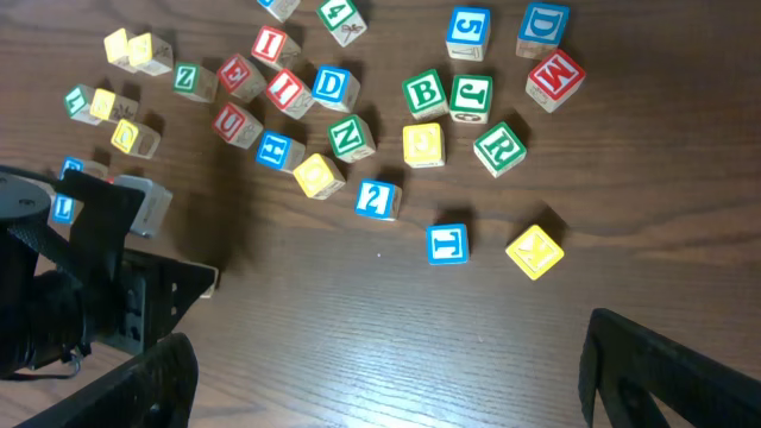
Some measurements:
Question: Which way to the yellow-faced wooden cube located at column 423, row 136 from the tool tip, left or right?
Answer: right

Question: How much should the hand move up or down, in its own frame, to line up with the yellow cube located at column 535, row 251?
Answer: 7.3 centimeters down

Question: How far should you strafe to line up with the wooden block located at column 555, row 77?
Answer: 13.2 centimeters right

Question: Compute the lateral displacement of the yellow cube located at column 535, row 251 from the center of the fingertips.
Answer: 11.6 centimeters right

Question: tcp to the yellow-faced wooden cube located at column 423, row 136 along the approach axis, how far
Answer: 23.9 centimeters

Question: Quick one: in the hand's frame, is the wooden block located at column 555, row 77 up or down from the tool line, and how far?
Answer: 4.4 centimeters up

